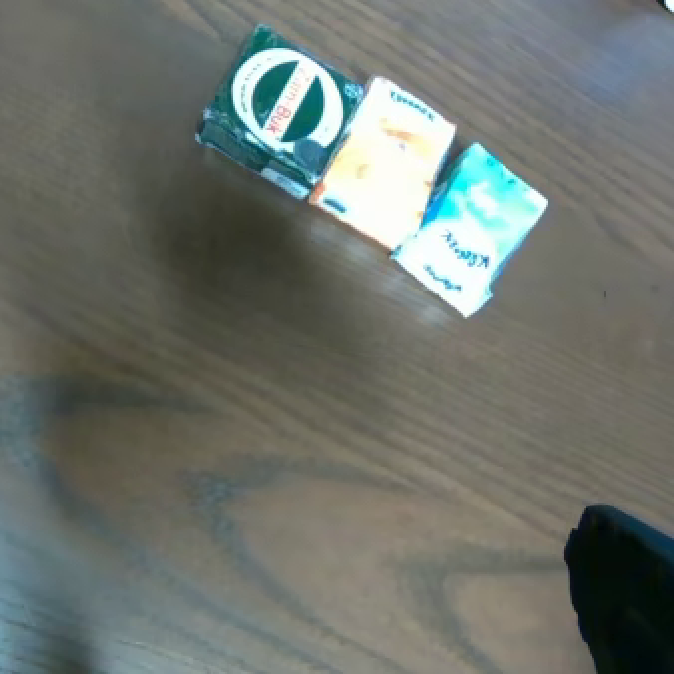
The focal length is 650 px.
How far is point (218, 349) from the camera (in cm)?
29.5
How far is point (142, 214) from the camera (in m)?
0.30
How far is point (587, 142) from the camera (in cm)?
39.6
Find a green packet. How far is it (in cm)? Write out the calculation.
Position in the image: (280, 108)
Endpoints: (248, 167), (314, 57)
Size in the image = sqrt((314 - 248)^2 + (167 - 57)^2) = 128 px
Real size: about 6.4 cm
Distance = focal length * real size / size in the image = 650 * 6.4 / 128 = 32.5 cm
